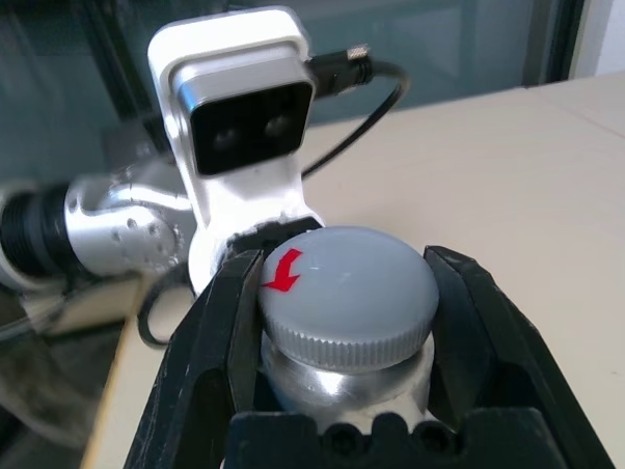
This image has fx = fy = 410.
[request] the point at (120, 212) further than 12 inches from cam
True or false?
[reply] False.
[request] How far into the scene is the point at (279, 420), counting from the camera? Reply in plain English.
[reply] Its depth is about 2.4 inches.
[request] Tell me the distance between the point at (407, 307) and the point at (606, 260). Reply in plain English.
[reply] Somewhere around 12.0 inches.
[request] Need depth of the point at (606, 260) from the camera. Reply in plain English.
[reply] The camera is 12.8 inches from the point at (606, 260).
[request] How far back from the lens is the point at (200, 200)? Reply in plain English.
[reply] It's 6.8 inches away.
